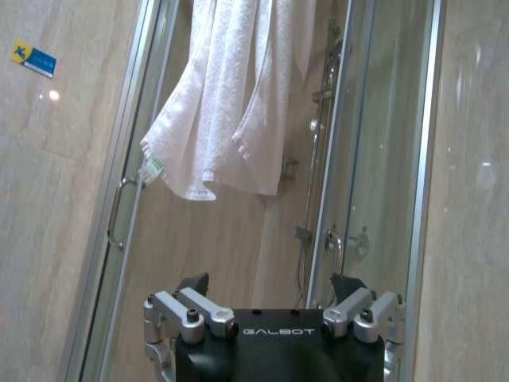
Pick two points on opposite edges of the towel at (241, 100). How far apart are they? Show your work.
Actual span: about 24.5 cm
Edges: (172, 93), (287, 105)
Apparent span = sqrt((287 - 172)^2 + (105 - 93)^2) = 116 px
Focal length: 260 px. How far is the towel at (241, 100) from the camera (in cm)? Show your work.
Depth = focal length * actual span / apparent span = 260 * 24.5 / 116 = 54.9 cm
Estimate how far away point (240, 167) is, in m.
0.536
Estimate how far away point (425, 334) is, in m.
0.795
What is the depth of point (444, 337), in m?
0.762
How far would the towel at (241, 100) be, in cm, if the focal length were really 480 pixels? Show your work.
Depth = focal length * actual span / apparent span = 480 * 24.5 / 116 = 101.4 cm
